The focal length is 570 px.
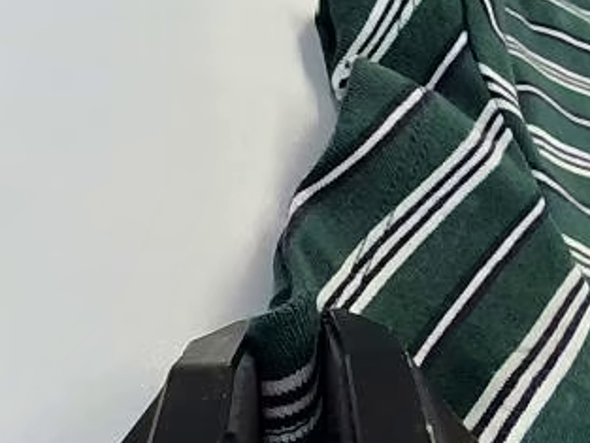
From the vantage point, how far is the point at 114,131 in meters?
0.146

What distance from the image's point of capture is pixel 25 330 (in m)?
0.110

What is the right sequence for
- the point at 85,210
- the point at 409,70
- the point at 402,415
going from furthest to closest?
the point at 409,70
the point at 85,210
the point at 402,415

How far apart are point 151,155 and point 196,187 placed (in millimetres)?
14

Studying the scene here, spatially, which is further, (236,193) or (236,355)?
(236,193)

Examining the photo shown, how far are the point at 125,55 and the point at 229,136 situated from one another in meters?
0.035

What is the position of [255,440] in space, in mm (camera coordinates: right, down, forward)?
(-5, 30, 74)

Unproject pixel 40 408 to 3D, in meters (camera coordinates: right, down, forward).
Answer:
(-0.050, 0.036, 0.104)

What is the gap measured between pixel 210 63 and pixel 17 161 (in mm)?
69

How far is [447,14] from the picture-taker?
18.8 centimetres

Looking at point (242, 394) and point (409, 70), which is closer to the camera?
point (242, 394)

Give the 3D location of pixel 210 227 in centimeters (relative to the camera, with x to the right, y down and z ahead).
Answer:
(-2.2, 0.1, 14.4)

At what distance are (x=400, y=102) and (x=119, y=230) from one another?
0.083m

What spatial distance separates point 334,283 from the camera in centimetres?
12.8

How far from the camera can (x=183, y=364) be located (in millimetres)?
73

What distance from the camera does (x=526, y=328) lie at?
129mm

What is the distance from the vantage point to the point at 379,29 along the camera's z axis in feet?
0.617

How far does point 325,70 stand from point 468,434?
0.508ft

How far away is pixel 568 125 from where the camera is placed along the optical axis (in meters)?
0.224

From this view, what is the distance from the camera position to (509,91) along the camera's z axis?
7.46 inches

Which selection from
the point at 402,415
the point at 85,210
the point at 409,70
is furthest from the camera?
the point at 409,70

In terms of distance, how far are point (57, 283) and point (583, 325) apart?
0.392 feet

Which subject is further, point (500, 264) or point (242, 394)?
point (500, 264)
